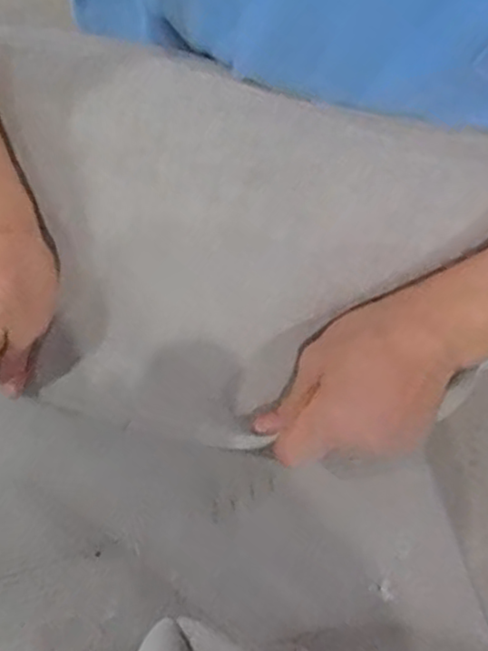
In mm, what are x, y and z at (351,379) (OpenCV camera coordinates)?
(64, 33, 442)

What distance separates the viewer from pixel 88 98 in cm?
36.5

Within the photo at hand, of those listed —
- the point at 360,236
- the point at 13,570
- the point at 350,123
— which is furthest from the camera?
the point at 13,570

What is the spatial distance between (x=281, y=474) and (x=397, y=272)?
169 millimetres

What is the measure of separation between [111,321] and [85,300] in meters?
0.022

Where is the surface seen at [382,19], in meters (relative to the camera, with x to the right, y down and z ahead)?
(0.050, -0.113, 0.268)

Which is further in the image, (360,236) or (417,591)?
(417,591)

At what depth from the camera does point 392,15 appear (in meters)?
0.263

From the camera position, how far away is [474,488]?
1304mm

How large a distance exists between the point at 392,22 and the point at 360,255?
0.581ft

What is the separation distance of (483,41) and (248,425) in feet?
0.948

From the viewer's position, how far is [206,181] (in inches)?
15.61

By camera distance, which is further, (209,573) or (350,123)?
(209,573)

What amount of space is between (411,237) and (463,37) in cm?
17.1

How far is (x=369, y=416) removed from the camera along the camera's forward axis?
44.4cm

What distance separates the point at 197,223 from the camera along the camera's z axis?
0.424 m

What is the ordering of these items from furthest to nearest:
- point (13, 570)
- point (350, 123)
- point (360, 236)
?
1. point (13, 570)
2. point (360, 236)
3. point (350, 123)

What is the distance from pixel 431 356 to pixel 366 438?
2.49 inches

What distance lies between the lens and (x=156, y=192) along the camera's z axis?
408mm

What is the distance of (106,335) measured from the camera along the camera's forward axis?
47.6 cm

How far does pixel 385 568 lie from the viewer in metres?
0.508

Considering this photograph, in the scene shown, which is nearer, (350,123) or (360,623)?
(350,123)

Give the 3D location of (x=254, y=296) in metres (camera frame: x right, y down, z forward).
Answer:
(0.005, -0.019, 0.458)
